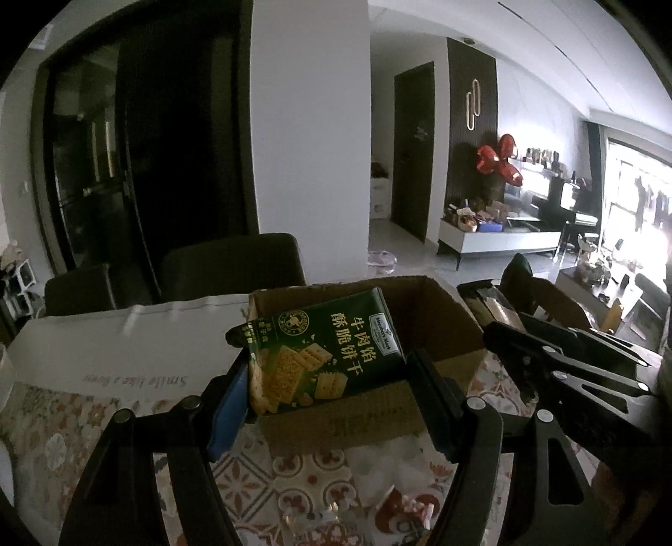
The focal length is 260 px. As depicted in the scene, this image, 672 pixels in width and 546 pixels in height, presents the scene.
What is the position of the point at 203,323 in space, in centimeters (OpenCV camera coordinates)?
(-26.5, 7.7, 47.9)

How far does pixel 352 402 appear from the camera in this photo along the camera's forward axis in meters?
0.20

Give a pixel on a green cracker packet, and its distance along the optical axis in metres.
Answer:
(323, 348), 0.106 metres

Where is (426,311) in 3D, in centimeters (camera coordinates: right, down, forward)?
(12.7, 3.6, 33.6)

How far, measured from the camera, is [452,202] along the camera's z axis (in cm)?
226.0

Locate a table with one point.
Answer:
[55, 440]

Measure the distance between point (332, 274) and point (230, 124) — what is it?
3.324 ft

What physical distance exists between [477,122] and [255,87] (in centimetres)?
211.2

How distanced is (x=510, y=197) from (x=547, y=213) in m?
0.88

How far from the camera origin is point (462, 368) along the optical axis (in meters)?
0.21

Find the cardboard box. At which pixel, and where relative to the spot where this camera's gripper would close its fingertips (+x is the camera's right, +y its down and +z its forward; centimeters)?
[444,323], offset (13.7, 1.2, 16.4)

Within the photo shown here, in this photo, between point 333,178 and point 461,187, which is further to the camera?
point 461,187

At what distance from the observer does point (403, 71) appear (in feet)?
7.42

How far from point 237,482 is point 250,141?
122.7cm

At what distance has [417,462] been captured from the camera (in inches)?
9.67

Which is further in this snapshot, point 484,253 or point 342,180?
point 484,253

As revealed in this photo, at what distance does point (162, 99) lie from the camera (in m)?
0.87

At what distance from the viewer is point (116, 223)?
108.9cm

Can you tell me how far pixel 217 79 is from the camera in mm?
919

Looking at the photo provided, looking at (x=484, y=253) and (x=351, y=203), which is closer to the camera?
(x=351, y=203)
